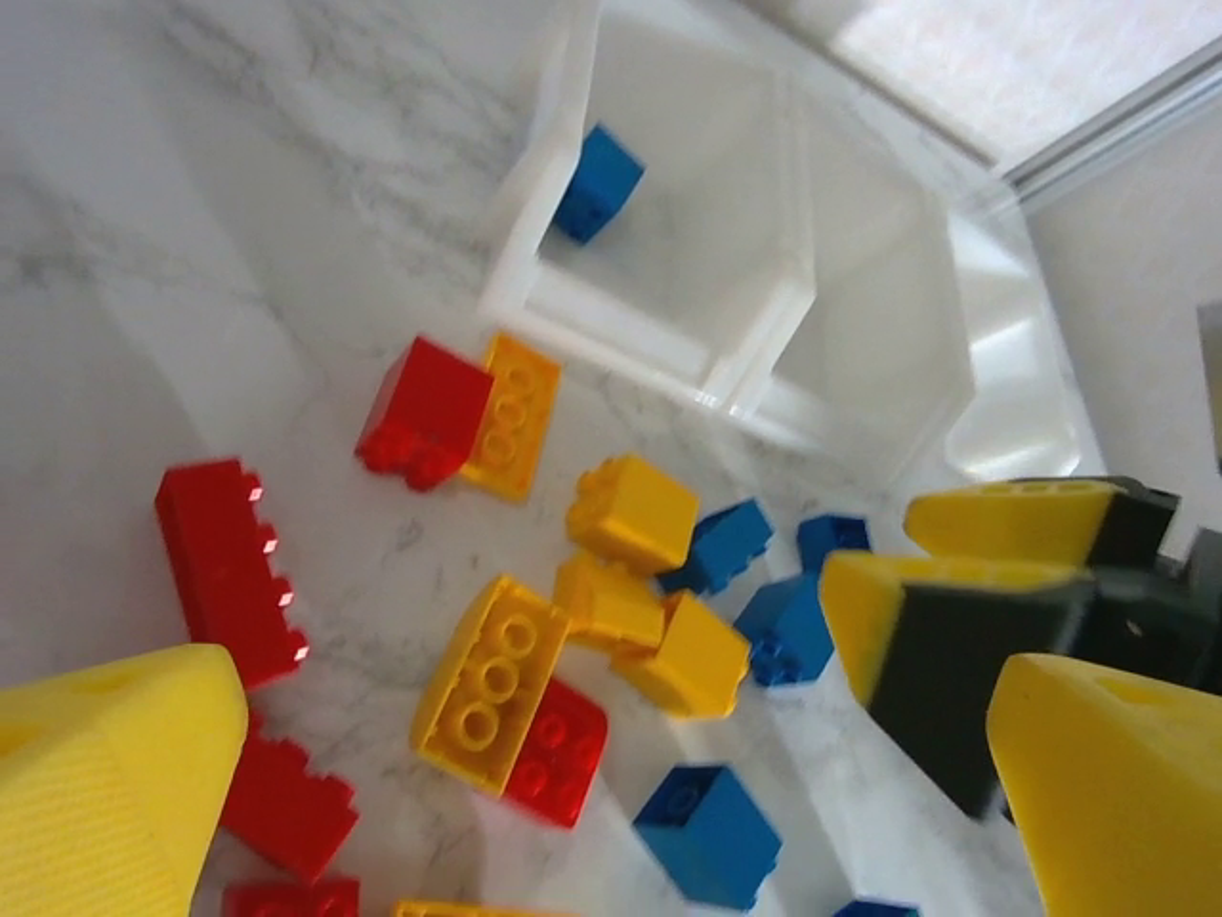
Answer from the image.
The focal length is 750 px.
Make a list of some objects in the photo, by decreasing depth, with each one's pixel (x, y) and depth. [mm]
- blue toy brick: [606, 176], 336 mm
- blue toy brick: [726, 541], 312 mm
- yellow toy brick: [516, 419], 297 mm
- yellow toy brick: [627, 511], 287 mm
- yellow toy brick: [699, 665], 283 mm
- yellow toy brick: [608, 608], 267 mm
- blue toy brick: [701, 824], 260 mm
- red toy brick: [426, 413], 251 mm
- red toy brick: [552, 774], 246 mm
- yellow toy brick: [472, 721], 238 mm
- yellow toy brick: [1047, 520], 238 mm
- red toy brick: [216, 543], 201 mm
- red toy brick: [298, 820], 191 mm
- yellow toy brick: [862, 593], 187 mm

